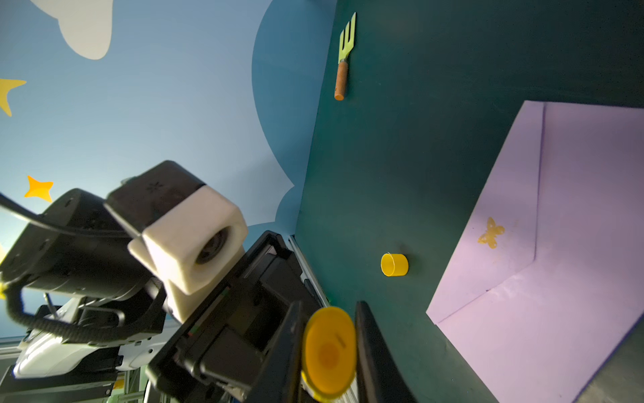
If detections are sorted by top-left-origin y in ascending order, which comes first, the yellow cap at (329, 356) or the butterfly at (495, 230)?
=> the butterfly
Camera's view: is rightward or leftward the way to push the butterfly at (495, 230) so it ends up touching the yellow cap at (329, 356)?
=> leftward
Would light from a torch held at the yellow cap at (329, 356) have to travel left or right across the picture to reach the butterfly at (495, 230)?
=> right
